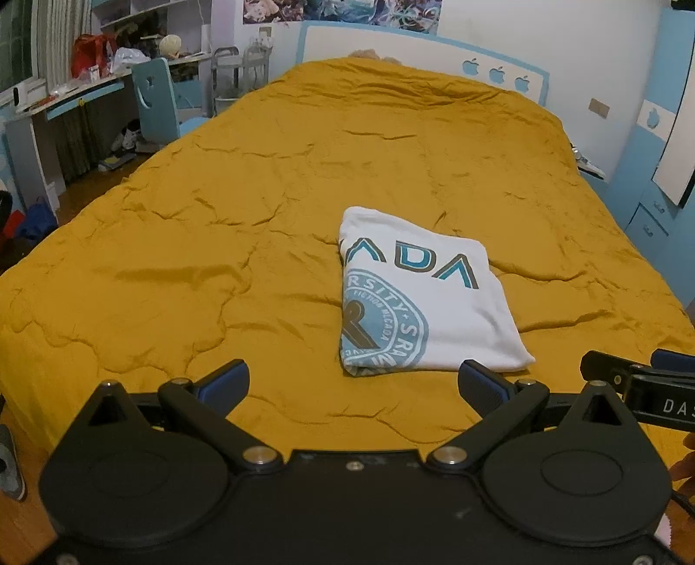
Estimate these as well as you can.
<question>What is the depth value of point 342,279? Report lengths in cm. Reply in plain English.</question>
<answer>51.7 cm.</answer>
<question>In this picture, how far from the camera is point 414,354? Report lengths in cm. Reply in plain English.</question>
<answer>40.5 cm from the camera.</answer>
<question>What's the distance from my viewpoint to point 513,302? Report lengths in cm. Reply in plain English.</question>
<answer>I'd estimate 52.0 cm.</answer>
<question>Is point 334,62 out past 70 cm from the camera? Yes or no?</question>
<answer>Yes.</answer>
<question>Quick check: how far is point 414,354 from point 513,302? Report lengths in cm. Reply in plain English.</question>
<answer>approx 23.9 cm</answer>
